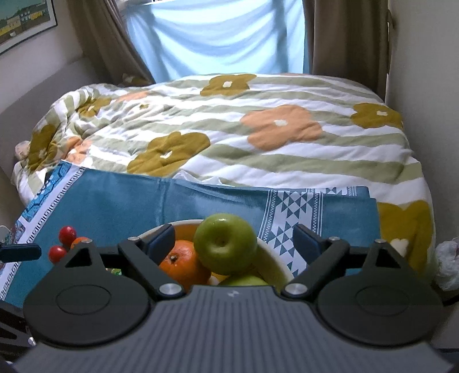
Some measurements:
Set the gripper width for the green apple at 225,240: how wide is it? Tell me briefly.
About 5.1 cm.

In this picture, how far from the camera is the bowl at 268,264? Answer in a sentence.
It's roughly 17.7 cm from the lens.

